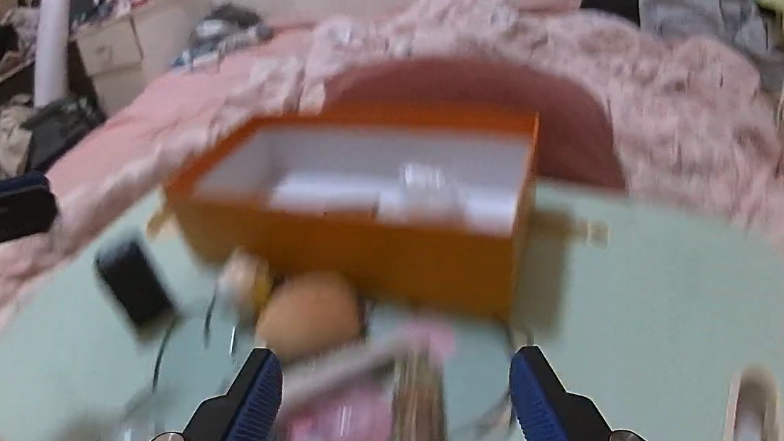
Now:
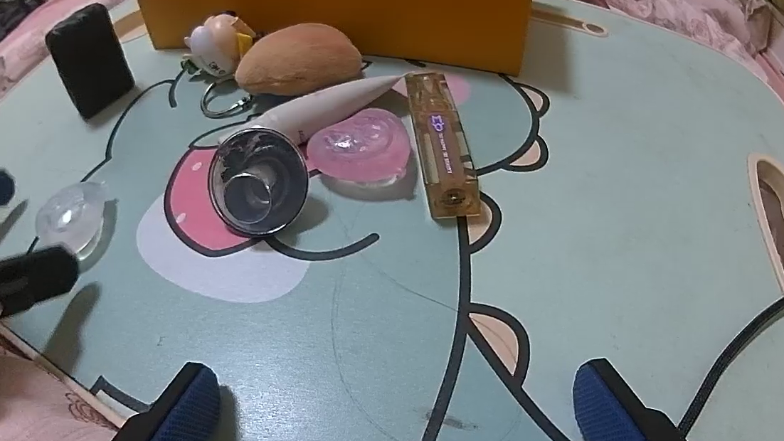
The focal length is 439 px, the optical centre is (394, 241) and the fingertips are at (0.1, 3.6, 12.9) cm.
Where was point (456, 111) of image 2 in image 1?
[436, 382]
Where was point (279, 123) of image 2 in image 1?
[287, 400]
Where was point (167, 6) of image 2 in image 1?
[199, 235]
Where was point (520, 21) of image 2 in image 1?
[505, 279]
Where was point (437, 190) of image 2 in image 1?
out of view
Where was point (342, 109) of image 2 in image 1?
[339, 386]
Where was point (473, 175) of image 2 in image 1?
out of view
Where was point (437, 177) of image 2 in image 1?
out of view
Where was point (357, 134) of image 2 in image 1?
[347, 415]
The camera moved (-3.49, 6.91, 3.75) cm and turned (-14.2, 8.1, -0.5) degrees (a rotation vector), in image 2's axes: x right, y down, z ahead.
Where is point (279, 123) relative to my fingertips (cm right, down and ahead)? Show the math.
In image 1: (287, 400)
Lens distortion: too large to triangulate
Estimated depth ~ 16.0 cm
Right of the camera ~ -4.4 cm
Down from the camera ~ -4.5 cm
Offset = (right, down, depth) - fingertips = (-4.4, -4.5, 16.0) - (0.1, 3.6, 12.9) = (-4.5, -8.1, 3.1) cm
Between the fingers? no
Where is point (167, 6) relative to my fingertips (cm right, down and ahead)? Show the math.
In image 1: (199, 235)
Lens distortion: too large to triangulate
Estimated depth ~ 21.4 cm
Right of the camera ~ -13.9 cm
Down from the camera ~ -14.4 cm
Offset = (right, down, depth) - fingertips = (-13.9, -14.4, 21.4) - (0.1, 3.6, 12.9) = (-14.0, -18.0, 8.5) cm
Between the fingers? no
